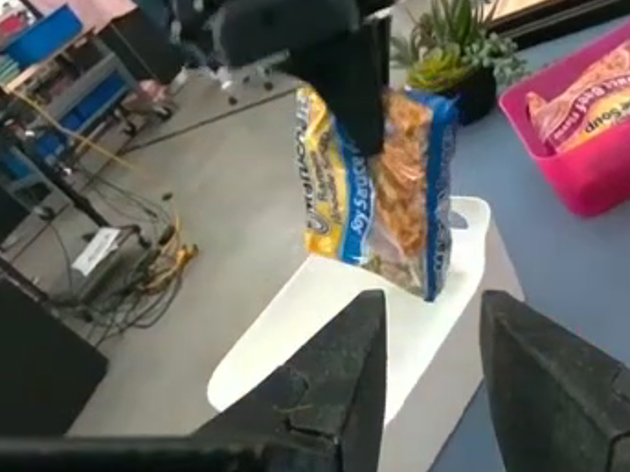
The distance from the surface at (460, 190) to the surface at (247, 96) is 3.99 m.
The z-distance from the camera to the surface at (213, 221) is 3.09 m.
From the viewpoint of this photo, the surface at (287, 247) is 2.46 m away.
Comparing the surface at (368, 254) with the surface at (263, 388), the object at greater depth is the surface at (368, 254).
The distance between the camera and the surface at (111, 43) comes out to 4.96 m.
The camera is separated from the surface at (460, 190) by 0.54 m.
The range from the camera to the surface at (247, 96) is 4.36 m.
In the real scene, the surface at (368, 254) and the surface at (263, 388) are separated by 0.31 m, point to point.
